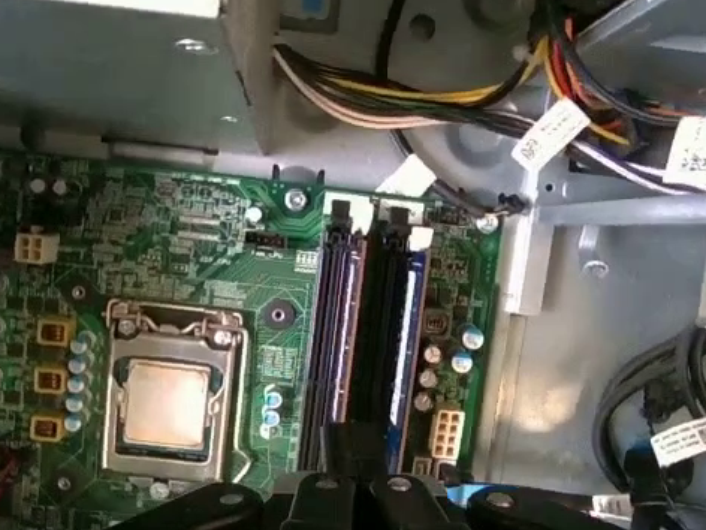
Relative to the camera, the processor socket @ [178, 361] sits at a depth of 0.220 metres.
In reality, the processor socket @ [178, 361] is 0.050 metres wide.
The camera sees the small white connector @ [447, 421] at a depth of 0.218 metres.
